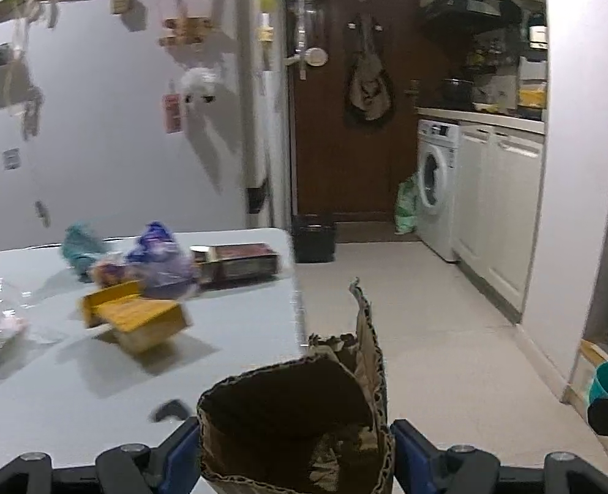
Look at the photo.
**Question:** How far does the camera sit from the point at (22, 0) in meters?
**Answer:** 0.975

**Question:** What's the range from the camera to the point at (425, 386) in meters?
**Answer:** 1.547

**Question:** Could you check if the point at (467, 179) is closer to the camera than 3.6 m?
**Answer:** yep

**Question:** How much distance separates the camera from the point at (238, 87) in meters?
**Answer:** 1.129

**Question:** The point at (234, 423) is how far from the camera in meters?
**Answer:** 0.140

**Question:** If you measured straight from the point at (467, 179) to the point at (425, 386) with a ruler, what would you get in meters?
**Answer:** 1.294

